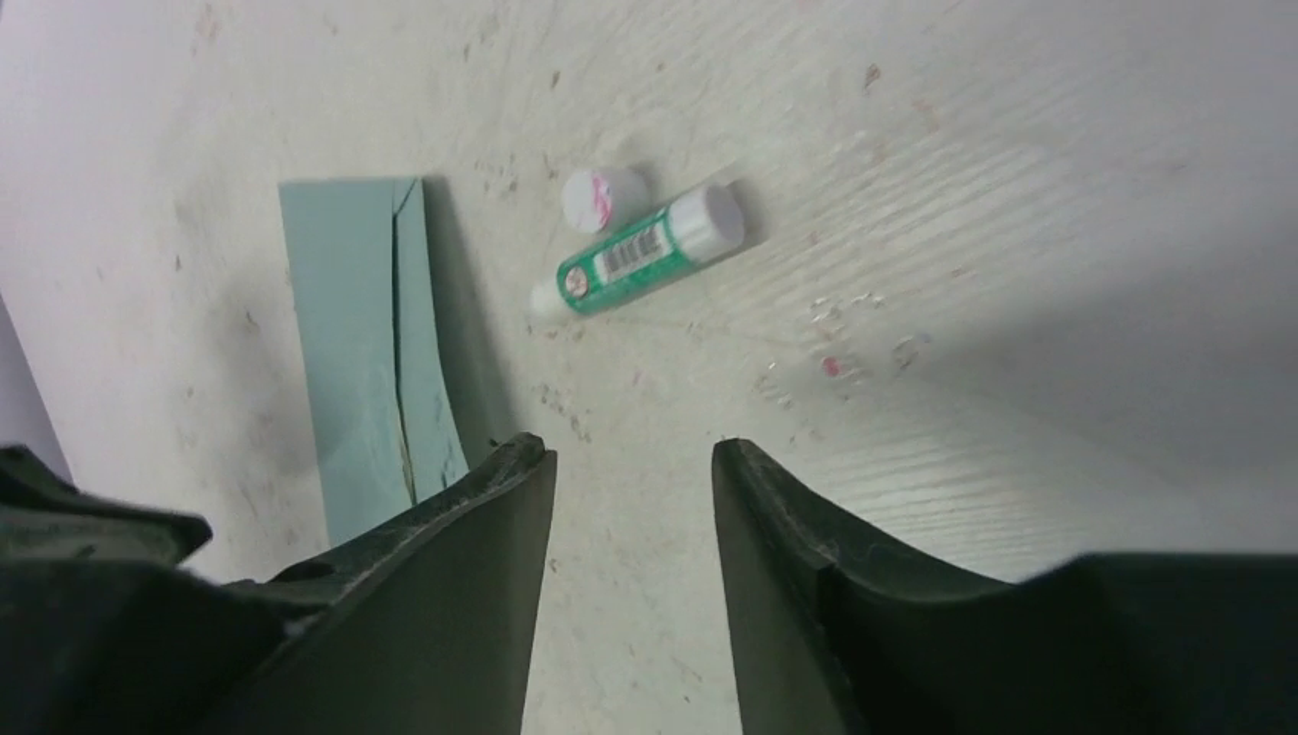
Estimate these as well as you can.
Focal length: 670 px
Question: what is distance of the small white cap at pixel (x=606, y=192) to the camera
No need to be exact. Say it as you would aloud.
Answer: Eight inches.

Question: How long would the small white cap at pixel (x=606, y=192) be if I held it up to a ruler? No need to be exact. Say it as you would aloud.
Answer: One inch.

